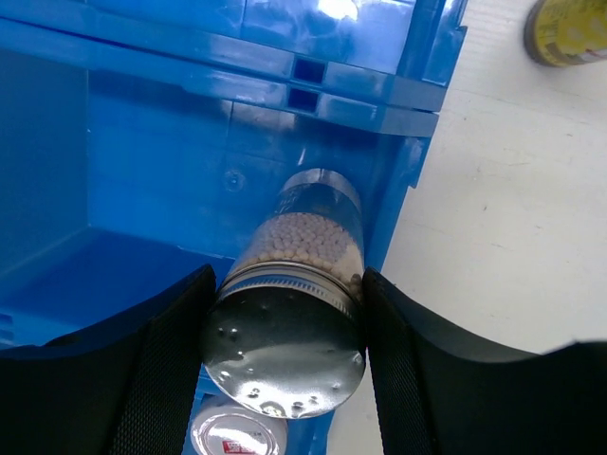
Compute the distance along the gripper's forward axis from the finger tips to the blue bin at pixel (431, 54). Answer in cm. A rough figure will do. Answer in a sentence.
Projected onto the approach axis, the distance from the fingertips to the blue bin at pixel (431, 54) comes to 10 cm.
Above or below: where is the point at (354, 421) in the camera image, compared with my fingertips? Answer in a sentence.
The point at (354, 421) appears below the fingertips in the camera image.
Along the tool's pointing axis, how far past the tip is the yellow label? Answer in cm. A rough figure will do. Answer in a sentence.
The fingertips would come level with the yellow label after a forward move of 11 cm.
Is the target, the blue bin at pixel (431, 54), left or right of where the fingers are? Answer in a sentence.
Relative to my fingers, the blue bin at pixel (431, 54) is on my right.
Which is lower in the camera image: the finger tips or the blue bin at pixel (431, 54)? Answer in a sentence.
The finger tips are lower in the camera image.
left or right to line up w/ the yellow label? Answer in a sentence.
Horizontally, the yellow label is offset from the gripper to the right.
